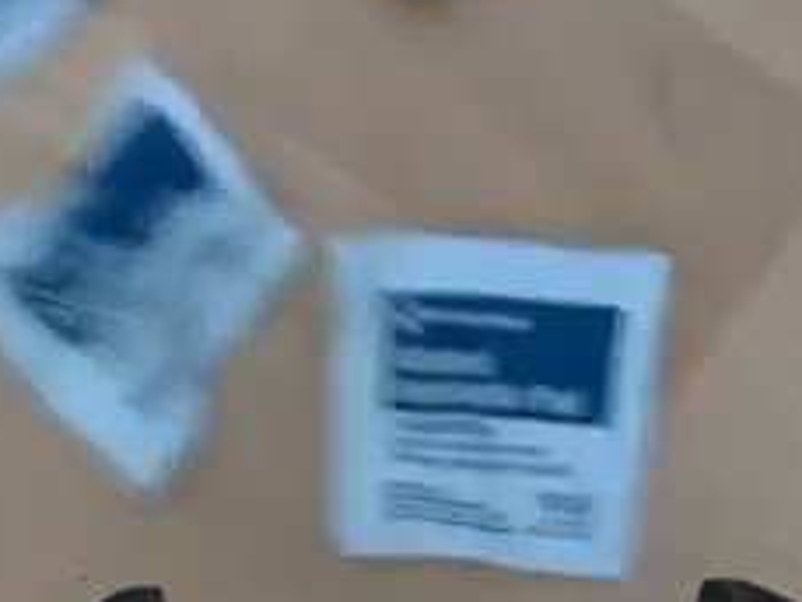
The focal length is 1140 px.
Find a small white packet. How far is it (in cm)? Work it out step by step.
Location: (495, 362)
Opposite edges: (329, 390), (654, 417)
Size in pixels = √((654 - 329)² + (417 - 390)²) = 326 px
Actual size ≈ 4.9 cm
Distance = focal length · actual size / size in pixels = 1140 · 4.9 / 326 = 17.1 cm
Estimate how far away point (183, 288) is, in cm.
16.8
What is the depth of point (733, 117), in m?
0.166
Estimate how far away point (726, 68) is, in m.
0.165
